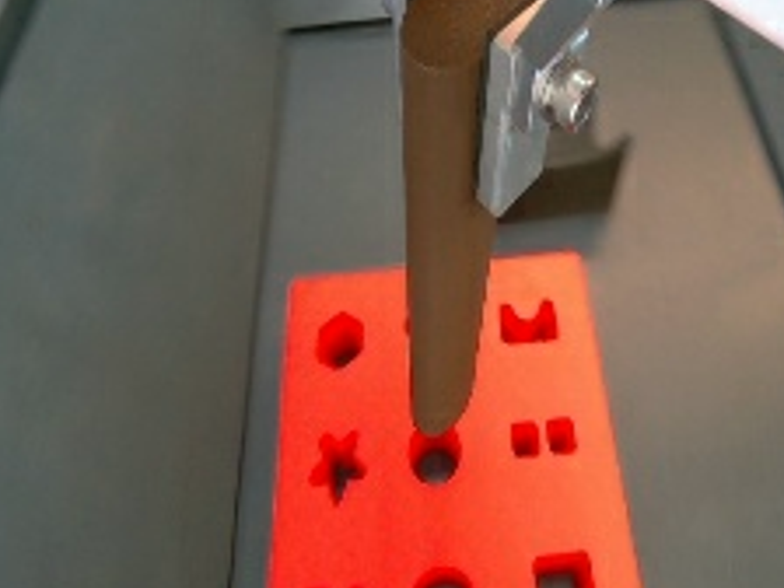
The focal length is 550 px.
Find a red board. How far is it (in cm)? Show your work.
Pixel: (526, 540)
Endpoints: (278, 474), (617, 474)
Apparent size = 617 − 278 = 339 px
Actual size ≈ 22.3 cm
Distance from the camera = focal length × actual size / apparent size = 550 × 22.3 / 339 = 36.2 cm
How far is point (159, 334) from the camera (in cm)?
39.7
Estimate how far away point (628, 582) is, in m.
0.327
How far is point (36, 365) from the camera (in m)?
0.332
